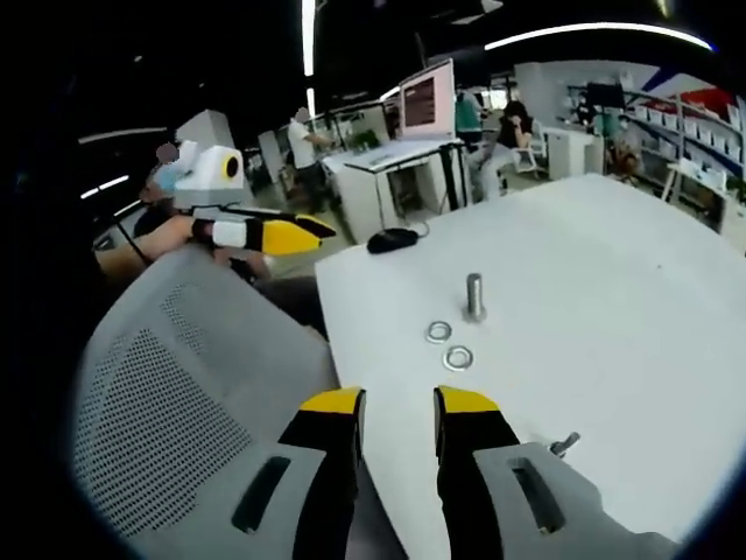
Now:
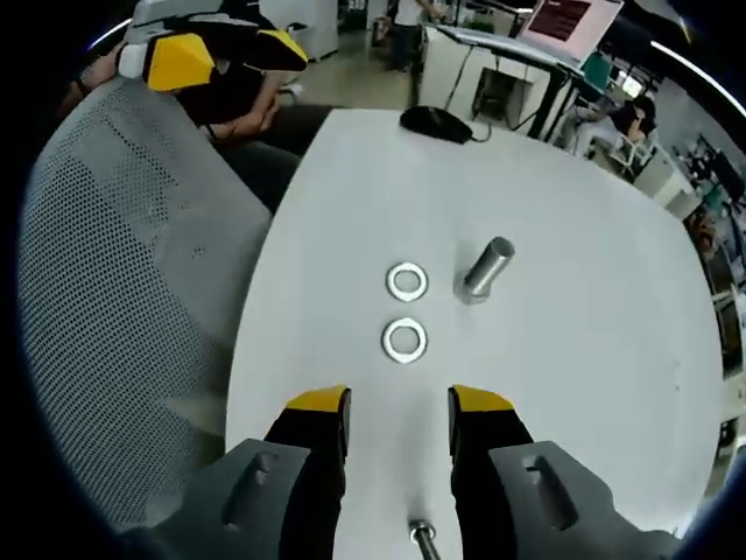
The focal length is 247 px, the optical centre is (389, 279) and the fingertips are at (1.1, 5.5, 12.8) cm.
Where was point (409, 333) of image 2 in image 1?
[458, 355]
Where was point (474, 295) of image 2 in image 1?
[478, 315]
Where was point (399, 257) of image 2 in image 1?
[424, 323]
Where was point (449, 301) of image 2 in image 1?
[467, 327]
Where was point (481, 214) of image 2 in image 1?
[454, 273]
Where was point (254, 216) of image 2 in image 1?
[318, 346]
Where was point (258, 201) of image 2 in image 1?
[316, 333]
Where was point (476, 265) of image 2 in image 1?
[468, 298]
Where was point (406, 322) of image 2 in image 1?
[453, 350]
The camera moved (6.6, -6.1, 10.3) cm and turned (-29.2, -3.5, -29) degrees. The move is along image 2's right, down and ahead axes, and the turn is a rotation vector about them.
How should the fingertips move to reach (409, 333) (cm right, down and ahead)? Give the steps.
Match in image 1: (458, 355)
Lens distortion: too large to triangulate
Depth ≈ 19.0 cm
Right of the camera ≈ 1.6 cm
Down from the camera ≈ 4.3 cm
Offset = (right, down, depth) − fingertips = (1.6, 4.3, 19.0) − (1.1, 5.5, 12.8) = (0.5, -1.2, 6.2) cm
Between the fingers? no
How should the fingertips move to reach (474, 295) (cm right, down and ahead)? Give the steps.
Match in image 1: (478, 315)
Lens distortion: too large to triangulate
Depth ≈ 19.5 cm
Right of the camera ≈ 7.0 cm
Down from the camera ≈ 1.4 cm
Offset = (right, down, depth) − fingertips = (7.0, 1.4, 19.5) − (1.1, 5.5, 12.8) = (5.9, -4.1, 6.7) cm
Between the fingers? no
